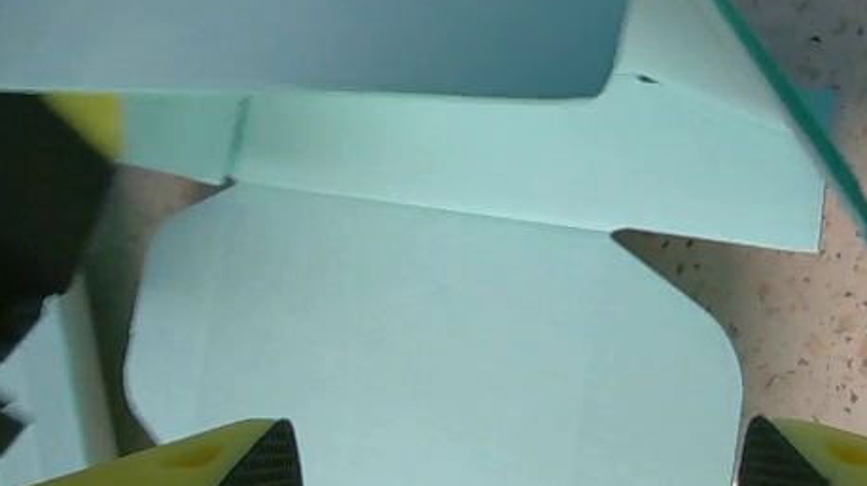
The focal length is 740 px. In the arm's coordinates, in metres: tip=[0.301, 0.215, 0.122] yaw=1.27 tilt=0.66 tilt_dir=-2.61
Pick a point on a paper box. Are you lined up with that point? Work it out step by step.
Paper box: at (366, 31)
Where the gripper would land, going straight down: (736, 303)
Error right in the image: about -0.014 m
Error up in the image: about 0.052 m
Image right, in the arm's axes = (cos(yaw), sin(yaw)) = (cos(1.27), sin(1.27)) = (0.296, 0.955)
Image up, in the arm's axes = (-sin(yaw), cos(yaw)) = (-0.955, 0.296)
Move = error right * image right + error up * image up = -0.014 * (0.296, 0.955) + 0.052 * (-0.955, 0.296) = (-0.054, 0.002) m
New position = tip + move = (0.301, 0.215) + (-0.054, 0.002) = (0.247, 0.217) m
Distance to move = sqrt((-0.054)^2 + 0.002^2) = 0.054 m
Lined up (within 0.02 m)? 0.054 >= 0.02, so no
